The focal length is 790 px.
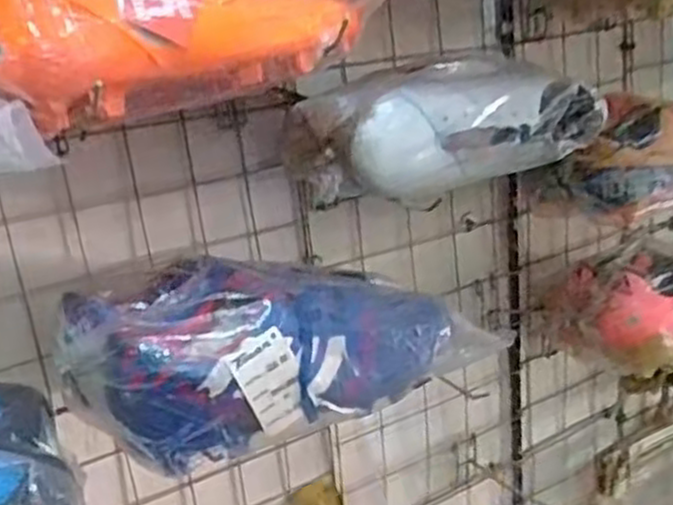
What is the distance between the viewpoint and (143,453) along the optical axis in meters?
0.478

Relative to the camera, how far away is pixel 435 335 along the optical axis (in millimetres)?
552

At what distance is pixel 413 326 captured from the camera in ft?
1.775

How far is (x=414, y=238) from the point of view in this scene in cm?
77.7

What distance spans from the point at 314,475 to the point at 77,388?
32.9 centimetres

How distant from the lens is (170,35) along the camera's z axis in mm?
438

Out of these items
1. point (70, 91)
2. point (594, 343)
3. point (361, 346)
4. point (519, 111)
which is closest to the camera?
point (70, 91)

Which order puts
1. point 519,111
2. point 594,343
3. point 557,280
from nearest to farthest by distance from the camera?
point 519,111, point 594,343, point 557,280

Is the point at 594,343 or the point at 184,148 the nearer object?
the point at 184,148

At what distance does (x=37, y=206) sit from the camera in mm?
573

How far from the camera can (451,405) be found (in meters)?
0.836

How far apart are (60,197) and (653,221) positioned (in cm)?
72.6

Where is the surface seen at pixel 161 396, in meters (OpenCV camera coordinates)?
(-0.106, 0.087, 0.469)

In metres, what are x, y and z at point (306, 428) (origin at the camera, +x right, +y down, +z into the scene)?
(-0.029, 0.169, 0.745)

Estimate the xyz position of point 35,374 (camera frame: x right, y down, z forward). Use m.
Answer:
(-0.225, 0.091, 0.580)

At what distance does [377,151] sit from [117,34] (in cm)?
20.0

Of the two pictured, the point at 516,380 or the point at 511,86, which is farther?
the point at 516,380

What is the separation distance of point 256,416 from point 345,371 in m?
0.069

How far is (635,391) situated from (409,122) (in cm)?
63.6

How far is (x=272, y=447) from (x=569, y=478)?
441 millimetres

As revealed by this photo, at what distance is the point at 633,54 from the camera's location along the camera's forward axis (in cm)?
90.4

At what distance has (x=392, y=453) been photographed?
821 millimetres

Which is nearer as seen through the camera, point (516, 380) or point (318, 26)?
point (318, 26)
